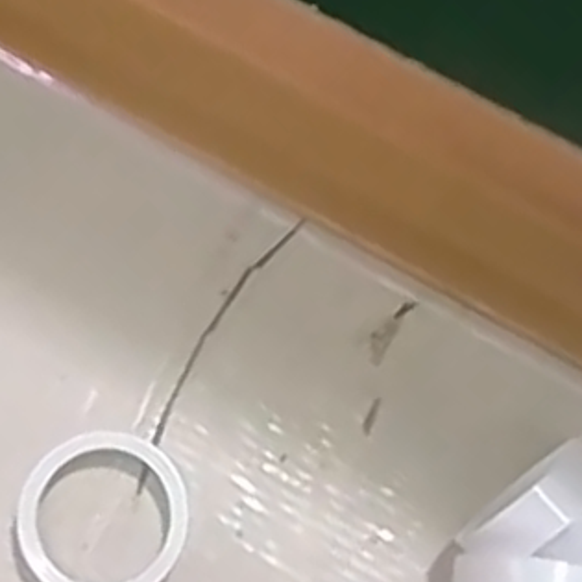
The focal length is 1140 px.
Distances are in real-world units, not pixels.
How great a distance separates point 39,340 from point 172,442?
0.059 meters

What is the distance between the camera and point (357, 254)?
1.350 feet

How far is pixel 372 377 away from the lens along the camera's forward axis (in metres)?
0.398

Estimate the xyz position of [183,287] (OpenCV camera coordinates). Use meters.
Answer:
(-0.038, -0.001, 0.402)

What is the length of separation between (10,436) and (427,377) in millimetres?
143

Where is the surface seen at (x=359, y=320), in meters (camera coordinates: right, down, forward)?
(0.024, 0.010, 0.405)

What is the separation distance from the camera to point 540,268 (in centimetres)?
40.4

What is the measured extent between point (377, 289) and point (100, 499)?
12.0 centimetres

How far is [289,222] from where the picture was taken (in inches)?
16.16

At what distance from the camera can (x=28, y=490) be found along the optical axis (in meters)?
0.362

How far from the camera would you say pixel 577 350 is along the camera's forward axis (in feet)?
1.336

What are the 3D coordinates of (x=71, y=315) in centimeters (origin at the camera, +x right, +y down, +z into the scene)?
(-7.7, 0.8, 39.9)

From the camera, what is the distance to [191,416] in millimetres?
388

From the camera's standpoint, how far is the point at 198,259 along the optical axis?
404 mm

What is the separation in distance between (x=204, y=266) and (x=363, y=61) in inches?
3.59

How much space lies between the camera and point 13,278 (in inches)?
15.79

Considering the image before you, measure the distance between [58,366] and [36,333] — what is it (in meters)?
0.015
